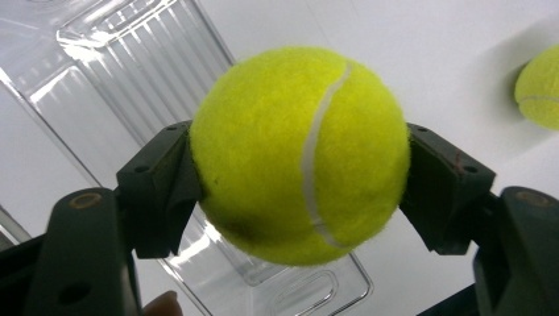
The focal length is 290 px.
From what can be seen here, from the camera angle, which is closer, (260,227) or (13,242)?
(260,227)

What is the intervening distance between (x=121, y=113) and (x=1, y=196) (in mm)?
115

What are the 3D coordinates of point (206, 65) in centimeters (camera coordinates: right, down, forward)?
(-5.4, -6.8, 20.9)

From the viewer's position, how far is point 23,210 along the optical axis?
8.71 inches

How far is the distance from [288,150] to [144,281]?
0.23 metres

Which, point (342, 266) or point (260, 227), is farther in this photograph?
point (342, 266)

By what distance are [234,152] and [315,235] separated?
0.03 metres

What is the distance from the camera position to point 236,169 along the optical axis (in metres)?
0.08

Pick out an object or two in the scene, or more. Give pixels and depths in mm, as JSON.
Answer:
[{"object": "ribbed bin floor", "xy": [144, 59], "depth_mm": 204}, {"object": "yellow tennis ball", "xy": [299, 154], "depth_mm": 75}]

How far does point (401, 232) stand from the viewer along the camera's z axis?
260mm

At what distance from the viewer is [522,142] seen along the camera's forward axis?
25.1cm

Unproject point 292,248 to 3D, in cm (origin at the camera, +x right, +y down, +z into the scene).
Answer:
(0.4, 2.7, 8.6)

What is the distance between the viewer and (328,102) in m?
0.08

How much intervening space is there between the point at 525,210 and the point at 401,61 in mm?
184

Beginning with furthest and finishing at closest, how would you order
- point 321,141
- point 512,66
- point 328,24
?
point 512,66, point 328,24, point 321,141

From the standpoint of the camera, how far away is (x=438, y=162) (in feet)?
0.27

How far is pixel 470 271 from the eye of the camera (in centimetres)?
27.9

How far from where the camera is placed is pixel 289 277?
10.18 inches
